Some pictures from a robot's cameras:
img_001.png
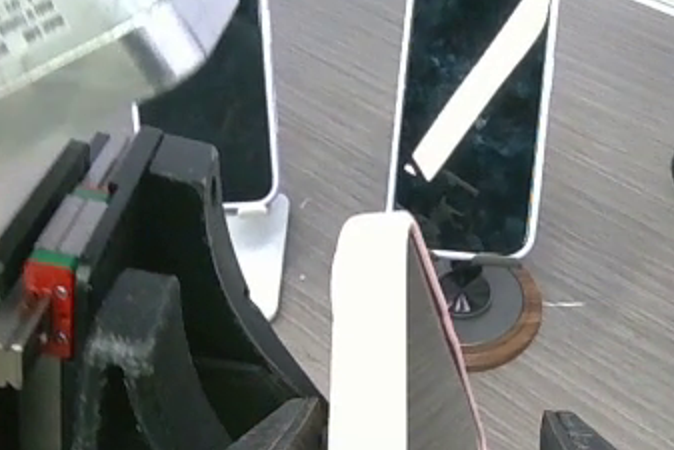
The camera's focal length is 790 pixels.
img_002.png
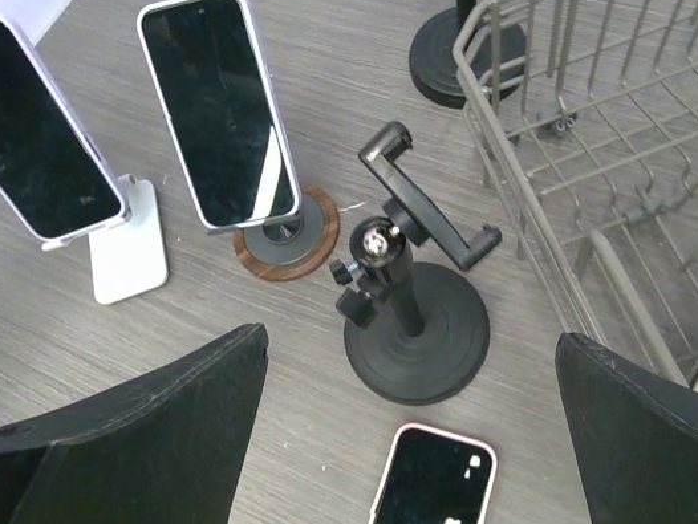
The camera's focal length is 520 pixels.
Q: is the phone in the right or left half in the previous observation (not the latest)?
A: Right.
